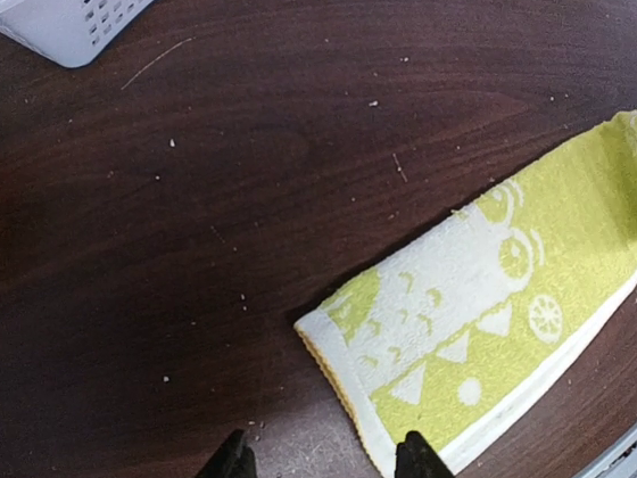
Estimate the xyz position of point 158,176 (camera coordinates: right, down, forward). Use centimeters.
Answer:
(-8.7, -3.4, 19.5)

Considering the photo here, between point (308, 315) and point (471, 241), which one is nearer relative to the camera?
point (308, 315)

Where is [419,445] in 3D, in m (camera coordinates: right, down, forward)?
(0.024, 0.049, 0.080)

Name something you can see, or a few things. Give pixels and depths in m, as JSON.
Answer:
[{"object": "towel", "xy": [481, 320], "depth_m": 0.200}]

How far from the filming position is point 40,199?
18.1 centimetres

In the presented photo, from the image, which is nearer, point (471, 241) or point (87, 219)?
point (87, 219)

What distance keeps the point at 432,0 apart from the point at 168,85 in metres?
0.212

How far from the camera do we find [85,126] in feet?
0.635

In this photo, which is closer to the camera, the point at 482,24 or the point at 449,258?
the point at 449,258

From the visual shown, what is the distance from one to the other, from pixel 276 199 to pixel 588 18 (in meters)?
0.403

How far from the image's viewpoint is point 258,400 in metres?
0.179

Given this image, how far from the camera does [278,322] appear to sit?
0.620 feet

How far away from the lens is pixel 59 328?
0.169 metres

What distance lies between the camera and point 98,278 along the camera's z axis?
0.584ft

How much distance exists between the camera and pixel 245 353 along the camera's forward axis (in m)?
0.183

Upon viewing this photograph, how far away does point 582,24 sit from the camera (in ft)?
0.973

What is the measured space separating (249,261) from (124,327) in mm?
74

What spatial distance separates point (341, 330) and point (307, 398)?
0.041 metres
